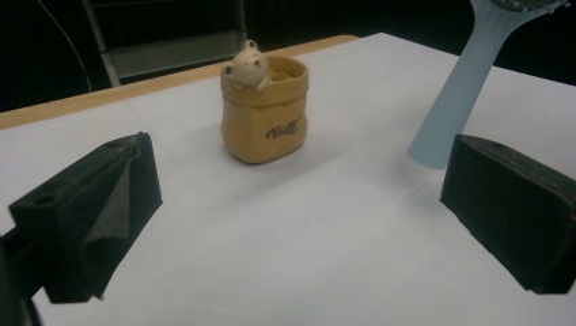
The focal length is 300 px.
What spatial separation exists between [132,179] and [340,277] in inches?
5.93

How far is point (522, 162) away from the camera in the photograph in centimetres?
7.3

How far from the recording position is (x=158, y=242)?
0.680 ft

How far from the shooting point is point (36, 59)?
1.23 metres

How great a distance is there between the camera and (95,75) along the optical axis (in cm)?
145.1

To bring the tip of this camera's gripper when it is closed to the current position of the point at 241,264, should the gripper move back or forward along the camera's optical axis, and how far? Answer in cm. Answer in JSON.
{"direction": "forward", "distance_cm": 8.7}

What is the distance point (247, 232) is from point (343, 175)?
0.10 metres

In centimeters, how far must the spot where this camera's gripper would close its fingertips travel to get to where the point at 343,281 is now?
11.6

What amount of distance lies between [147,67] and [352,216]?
1691mm

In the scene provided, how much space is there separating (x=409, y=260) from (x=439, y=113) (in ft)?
0.35

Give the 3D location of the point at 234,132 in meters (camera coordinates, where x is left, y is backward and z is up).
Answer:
(0.048, -0.262, 0.028)

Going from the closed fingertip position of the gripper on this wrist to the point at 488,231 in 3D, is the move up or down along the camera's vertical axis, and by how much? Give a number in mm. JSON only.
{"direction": "down", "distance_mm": 23}

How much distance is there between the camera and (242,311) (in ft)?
0.56

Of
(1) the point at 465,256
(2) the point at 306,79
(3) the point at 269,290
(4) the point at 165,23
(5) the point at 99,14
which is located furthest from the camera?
(4) the point at 165,23

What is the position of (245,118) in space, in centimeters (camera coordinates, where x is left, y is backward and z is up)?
(3.6, -24.8, 3.8)

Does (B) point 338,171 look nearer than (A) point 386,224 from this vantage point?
No

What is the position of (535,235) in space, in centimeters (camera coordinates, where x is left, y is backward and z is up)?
(-5.5, -6.5, -1.6)

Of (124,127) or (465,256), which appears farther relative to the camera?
(124,127)

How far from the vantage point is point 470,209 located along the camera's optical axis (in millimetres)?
83

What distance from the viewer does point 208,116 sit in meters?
0.35

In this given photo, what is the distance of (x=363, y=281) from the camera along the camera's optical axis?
0.612ft

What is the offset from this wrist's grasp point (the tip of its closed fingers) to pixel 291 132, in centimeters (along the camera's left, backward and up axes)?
(0.2, -16.3, 2.4)

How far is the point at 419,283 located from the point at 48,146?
1.173 ft

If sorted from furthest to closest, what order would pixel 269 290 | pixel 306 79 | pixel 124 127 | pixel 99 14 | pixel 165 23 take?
pixel 165 23 → pixel 99 14 → pixel 124 127 → pixel 306 79 → pixel 269 290

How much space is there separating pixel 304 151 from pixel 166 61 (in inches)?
63.47

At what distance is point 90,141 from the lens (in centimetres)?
30.4

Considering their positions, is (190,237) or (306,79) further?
(306,79)
